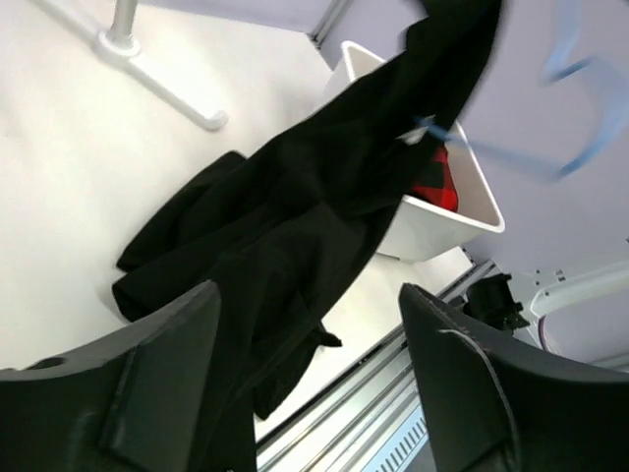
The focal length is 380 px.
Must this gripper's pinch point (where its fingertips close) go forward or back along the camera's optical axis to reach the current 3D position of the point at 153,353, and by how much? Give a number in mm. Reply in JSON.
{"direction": "back", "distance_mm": 62}

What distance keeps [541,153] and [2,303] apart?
2.855ft

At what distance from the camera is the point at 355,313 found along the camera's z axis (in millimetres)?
570

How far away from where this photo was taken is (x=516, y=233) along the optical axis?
2.706 feet

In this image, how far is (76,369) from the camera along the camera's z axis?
66 mm

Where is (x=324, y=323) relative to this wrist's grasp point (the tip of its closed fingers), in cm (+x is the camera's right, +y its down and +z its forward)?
(1.4, 9.5, 37.9)

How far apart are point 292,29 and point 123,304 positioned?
33.07 inches

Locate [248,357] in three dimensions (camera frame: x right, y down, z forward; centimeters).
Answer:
(-7.0, 12.1, 39.3)

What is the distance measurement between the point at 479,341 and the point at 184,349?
3.05 inches

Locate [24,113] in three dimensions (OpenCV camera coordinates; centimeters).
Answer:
(-34.3, -14.8, 44.5)

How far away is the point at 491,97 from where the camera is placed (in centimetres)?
79.1

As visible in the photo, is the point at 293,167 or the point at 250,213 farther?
the point at 250,213

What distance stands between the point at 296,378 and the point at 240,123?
0.425 m

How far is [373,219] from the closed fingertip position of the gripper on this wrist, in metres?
0.219

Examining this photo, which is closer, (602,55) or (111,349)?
(111,349)

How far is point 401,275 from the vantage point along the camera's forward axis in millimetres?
674

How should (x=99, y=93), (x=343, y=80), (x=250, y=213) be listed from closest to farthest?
1. (x=250, y=213)
2. (x=99, y=93)
3. (x=343, y=80)

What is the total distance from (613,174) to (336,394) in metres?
0.635

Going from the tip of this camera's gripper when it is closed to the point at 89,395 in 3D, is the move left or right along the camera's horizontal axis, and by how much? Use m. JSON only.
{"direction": "left", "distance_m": 0.036}

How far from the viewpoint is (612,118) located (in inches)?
26.25

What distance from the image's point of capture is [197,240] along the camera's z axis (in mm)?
426

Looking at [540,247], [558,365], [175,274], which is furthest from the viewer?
[540,247]

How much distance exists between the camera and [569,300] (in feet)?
1.640

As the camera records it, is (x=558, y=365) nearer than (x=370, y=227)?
Yes

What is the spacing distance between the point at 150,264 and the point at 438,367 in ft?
1.157

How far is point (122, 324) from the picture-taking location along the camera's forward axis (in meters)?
0.388

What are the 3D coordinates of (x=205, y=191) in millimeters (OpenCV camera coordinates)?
(-132, -58, 460)
